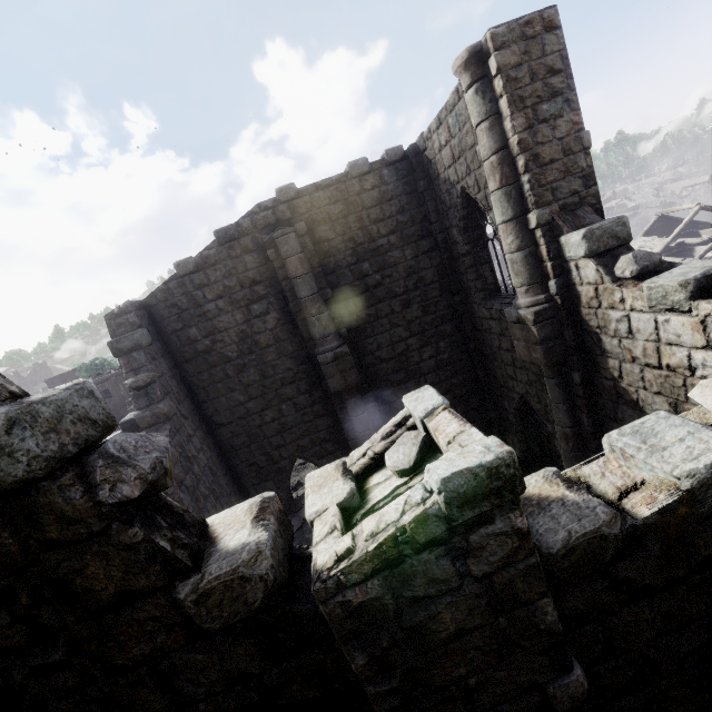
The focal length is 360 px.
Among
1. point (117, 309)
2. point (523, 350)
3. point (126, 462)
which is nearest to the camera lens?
point (126, 462)

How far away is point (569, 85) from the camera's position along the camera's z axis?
620cm

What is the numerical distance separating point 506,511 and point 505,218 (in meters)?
6.44

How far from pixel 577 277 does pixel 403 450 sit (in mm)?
5705

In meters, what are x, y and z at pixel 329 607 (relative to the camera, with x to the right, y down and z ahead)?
(-0.15, 1.42, 2.01)

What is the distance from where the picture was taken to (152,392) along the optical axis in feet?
30.8

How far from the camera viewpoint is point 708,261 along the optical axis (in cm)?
500

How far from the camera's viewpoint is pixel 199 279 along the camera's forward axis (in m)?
10.6

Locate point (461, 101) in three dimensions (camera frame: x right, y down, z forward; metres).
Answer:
(2.27, -5.50, 7.70)

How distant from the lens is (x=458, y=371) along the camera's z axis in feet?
40.5

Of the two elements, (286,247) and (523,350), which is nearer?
(523,350)

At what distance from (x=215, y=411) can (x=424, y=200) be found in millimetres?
9353

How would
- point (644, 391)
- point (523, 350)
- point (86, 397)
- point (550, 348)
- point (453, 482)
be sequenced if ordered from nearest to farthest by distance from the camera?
point (453, 482) → point (86, 397) → point (644, 391) → point (550, 348) → point (523, 350)

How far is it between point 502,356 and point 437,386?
2.54m

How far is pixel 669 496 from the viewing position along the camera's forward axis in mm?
2750

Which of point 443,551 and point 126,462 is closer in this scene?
point 443,551

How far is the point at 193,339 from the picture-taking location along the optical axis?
1095cm

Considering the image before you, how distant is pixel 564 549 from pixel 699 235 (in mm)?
45349

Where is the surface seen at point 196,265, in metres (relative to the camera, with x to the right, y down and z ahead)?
(-4.71, -2.68, 10.51)

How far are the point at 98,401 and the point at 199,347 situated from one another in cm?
898

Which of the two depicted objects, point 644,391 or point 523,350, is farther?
point 523,350

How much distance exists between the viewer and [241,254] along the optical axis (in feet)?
35.0

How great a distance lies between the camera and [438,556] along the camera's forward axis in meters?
2.05
